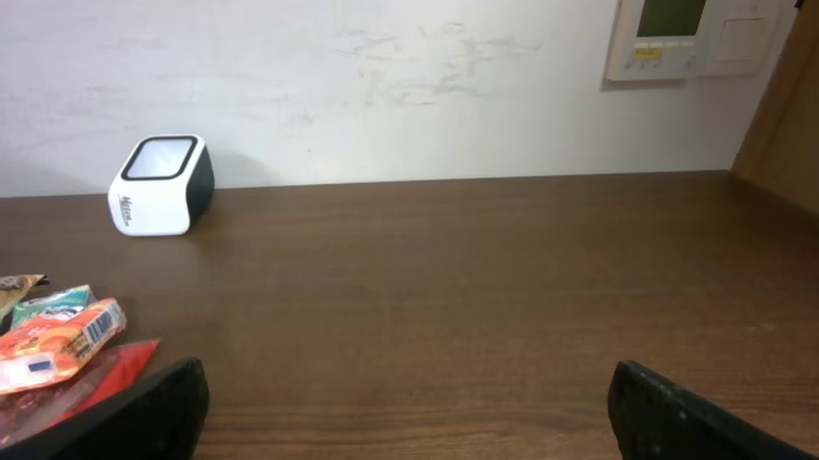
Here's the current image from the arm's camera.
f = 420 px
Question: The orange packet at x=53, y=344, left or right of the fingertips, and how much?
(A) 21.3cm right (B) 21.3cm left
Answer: (B) 21.3cm left

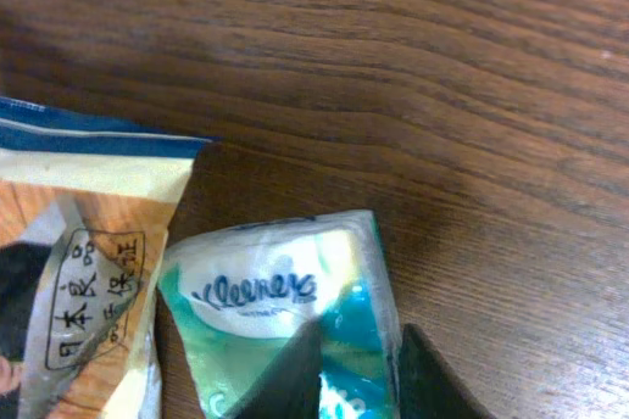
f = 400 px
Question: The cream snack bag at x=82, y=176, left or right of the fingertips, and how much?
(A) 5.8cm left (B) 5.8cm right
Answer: (A) 5.8cm left

